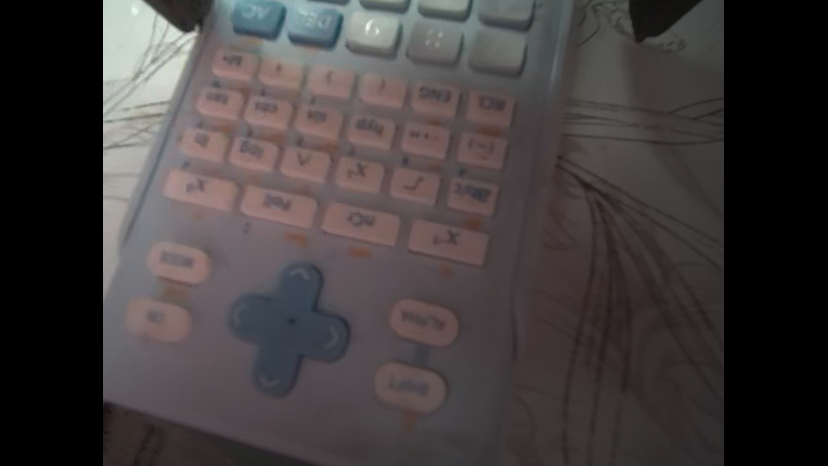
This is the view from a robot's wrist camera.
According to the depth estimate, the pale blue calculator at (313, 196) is 8 cm from the camera.
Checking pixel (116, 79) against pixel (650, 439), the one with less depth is pixel (650, 439).
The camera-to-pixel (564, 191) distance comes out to 9 cm.
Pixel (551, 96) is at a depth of 9 cm.
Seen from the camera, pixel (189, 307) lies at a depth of 8 cm.
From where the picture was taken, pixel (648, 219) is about 9 cm away.
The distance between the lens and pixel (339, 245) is 8 cm.
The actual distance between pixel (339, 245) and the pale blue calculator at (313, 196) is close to 1 cm.
